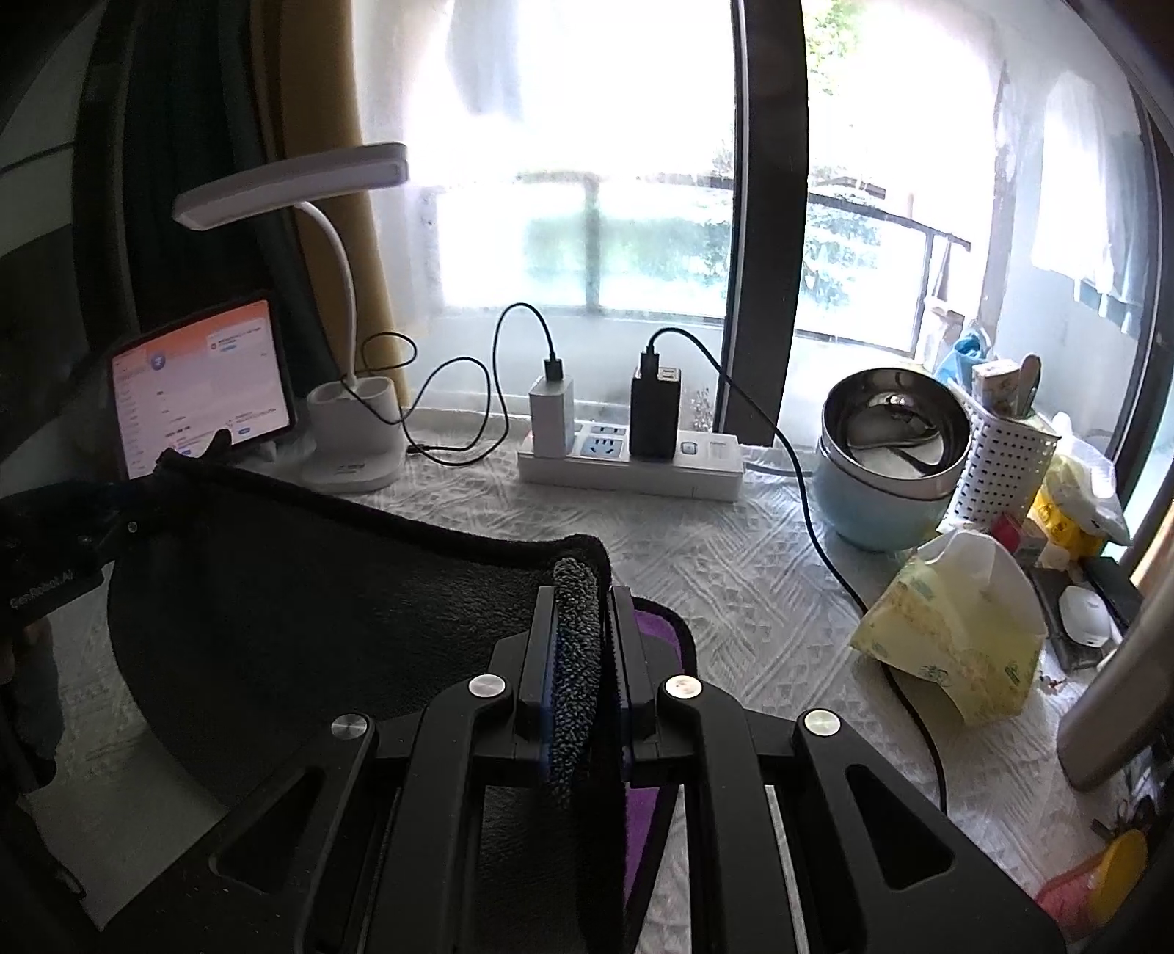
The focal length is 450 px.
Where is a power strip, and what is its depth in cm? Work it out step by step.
Location: (706, 465)
Edge pixels: (518, 449), (743, 469)
Span in the image = sqrt((743 - 518)^2 + (469 - 449)^2) = 226 px
Actual span ≈ 19.0 cm
Distance from the camera = focal length * actual span / span in the image = 450 * 19.0 / 226 = 37.8 cm
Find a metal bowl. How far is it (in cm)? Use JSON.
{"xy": [882, 415], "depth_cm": 28.7}
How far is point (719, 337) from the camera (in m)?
0.523
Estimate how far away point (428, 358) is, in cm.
56.3
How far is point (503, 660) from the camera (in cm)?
8.6
